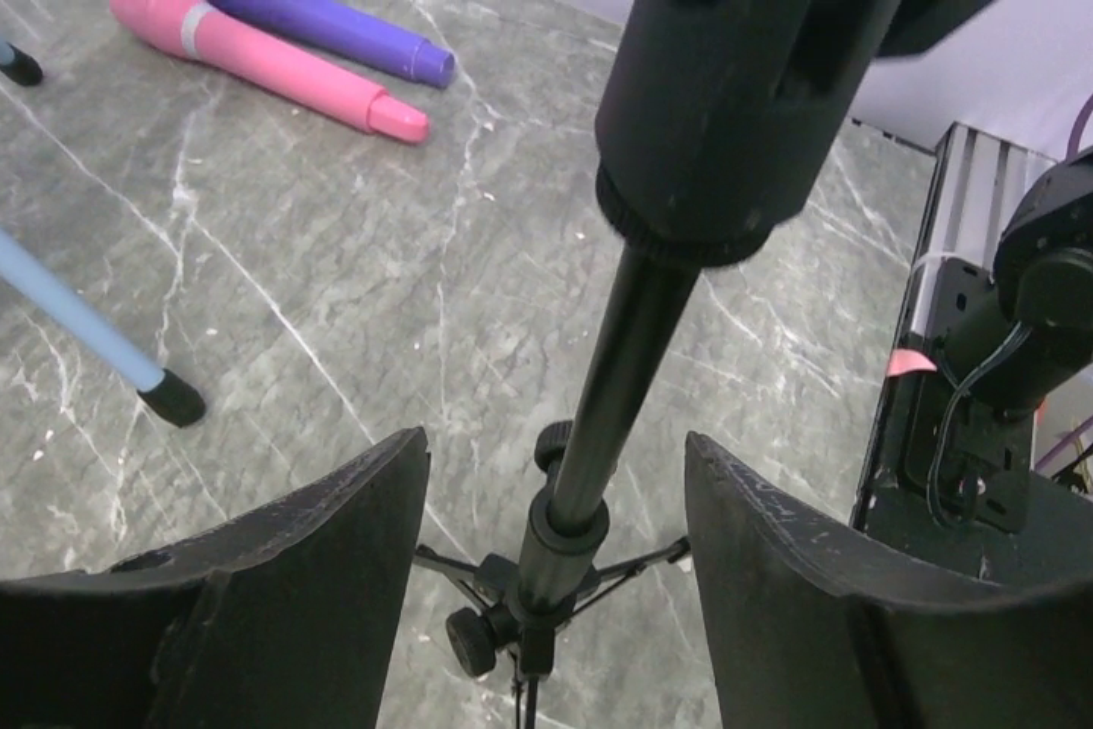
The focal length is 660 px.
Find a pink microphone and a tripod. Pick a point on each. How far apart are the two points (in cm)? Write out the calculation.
Pink microphone: pixel (295, 67), depth ≈ 43.6 cm
Tripod: pixel (737, 75), depth ≈ 5.2 cm
Gap across the image ≈ 27.1 cm
Depth gap = 43.6 - 5.2 = 38.4 cm
Total distance = √(gap across the image² + depth gap²) = √(27.1² + 38.4²) = 47.0 cm
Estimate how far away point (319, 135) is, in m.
0.445
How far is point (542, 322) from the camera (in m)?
0.386
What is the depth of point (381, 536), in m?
0.113
